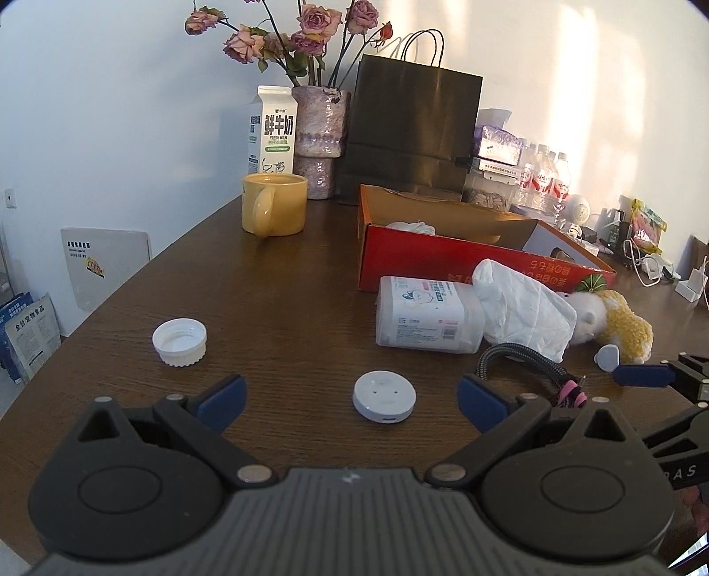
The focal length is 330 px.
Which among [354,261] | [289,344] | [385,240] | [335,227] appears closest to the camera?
[289,344]

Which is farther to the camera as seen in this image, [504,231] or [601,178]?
[601,178]

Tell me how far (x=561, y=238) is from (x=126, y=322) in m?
0.585

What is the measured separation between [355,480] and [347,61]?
783 millimetres

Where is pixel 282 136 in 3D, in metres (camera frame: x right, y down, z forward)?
(-0.133, -0.301, 0.565)

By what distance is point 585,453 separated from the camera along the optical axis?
0.182 ft

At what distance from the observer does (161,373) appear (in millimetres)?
200

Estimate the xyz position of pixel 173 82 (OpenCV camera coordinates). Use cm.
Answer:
(-46.5, -55.2, 63.1)

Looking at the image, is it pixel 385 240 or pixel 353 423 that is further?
pixel 385 240

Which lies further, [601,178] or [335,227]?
[601,178]

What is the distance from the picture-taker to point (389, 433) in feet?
0.618

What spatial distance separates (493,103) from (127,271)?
1.153 metres

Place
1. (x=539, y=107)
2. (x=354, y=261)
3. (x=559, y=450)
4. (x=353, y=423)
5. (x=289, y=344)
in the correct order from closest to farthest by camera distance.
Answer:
(x=559, y=450)
(x=353, y=423)
(x=289, y=344)
(x=354, y=261)
(x=539, y=107)

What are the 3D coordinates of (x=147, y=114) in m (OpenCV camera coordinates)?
(-0.554, -0.490, 0.667)

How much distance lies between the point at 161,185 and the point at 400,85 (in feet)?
2.178

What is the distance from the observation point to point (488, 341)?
273 mm

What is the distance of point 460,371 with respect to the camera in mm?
246

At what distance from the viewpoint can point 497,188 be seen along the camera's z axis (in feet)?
2.092

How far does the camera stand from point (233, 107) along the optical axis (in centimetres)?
67.4

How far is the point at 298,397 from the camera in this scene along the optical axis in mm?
205

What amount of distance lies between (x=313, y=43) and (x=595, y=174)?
806 mm

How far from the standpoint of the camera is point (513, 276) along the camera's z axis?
279 mm

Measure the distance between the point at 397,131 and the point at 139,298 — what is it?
0.557m
